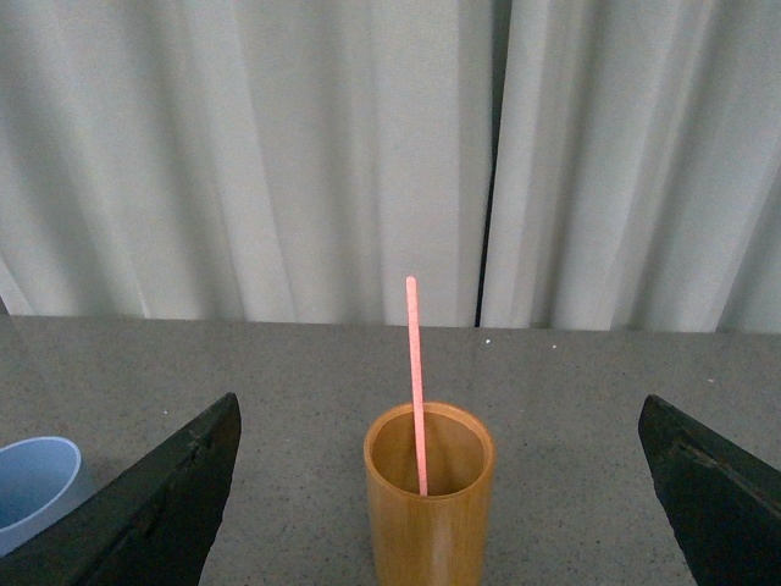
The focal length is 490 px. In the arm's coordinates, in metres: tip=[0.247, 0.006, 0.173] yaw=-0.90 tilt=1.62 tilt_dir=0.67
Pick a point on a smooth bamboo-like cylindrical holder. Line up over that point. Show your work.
Smooth bamboo-like cylindrical holder: pixel (428, 525)
Going straight down, the gripper lands: below the image
Error right in the image ~ 0.008 m
Error up in the image ~ 0.106 m
Image right, in the arm's axes = (cos(yaw), sin(yaw)) = (cos(-0.90), sin(-0.90)) = (0.622, -0.783)
Image up, in the arm's axes = (-sin(yaw), cos(yaw)) = (0.783, 0.622)
Move = error right * image right + error up * image up = 0.008 * (0.622, -0.783) + 0.106 * (0.783, 0.622) = (0.088, 0.060) m
Target = tip + move = (0.247, 0.006) + (0.088, 0.060) = (0.335, 0.066) m
Distance to move = sqrt(0.088**2 + 0.060**2) = 0.107 m
Lined up before the move (within 0.02 m)? 0.107 >= 0.02, so no
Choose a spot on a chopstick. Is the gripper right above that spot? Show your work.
Chopstick: pixel (416, 366)
Going straight down, the gripper lands: below the image
Error right in the image ~ 0.004 m
Error up in the image ~ 0.181 m
Image right, in the arm's axes = (cos(yaw), sin(yaw)) = (cos(-0.90), sin(-0.90)) = (0.622, -0.783)
Image up, in the arm's axes = (-sin(yaw), cos(yaw)) = (0.783, 0.622)
Move = error right * image right + error up * image up = 0.004 * (0.622, -0.783) + 0.181 * (0.783, 0.622) = (0.144, 0.109) m
Target = tip + move = (0.247, 0.006) + (0.144, 0.109) = (0.391, 0.115) m
Distance to move = sqrt(0.144**2 + 0.109**2) = 0.181 m
Lined up (within 0.02 m)? 0.181 >= 0.02, so no
